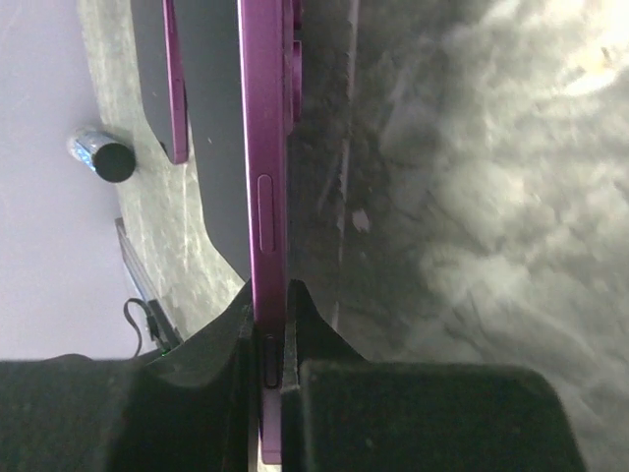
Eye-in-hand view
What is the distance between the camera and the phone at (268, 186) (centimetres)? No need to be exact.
about 9 centimetres
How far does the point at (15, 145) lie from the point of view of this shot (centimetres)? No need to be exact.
about 53 centimetres
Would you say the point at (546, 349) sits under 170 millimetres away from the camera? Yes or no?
yes
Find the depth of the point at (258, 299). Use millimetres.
about 97 millimetres
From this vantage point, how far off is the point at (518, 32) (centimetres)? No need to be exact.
about 8 centimetres
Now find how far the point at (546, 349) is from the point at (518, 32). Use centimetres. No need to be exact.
about 6 centimetres
